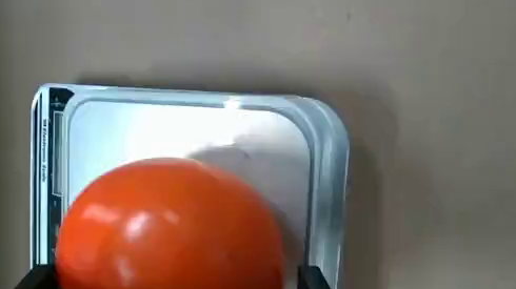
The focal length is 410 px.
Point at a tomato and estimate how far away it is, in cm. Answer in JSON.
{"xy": [171, 259], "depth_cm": 12.2}
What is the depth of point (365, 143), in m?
0.180
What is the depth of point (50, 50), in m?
0.287
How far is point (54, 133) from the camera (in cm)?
25.4
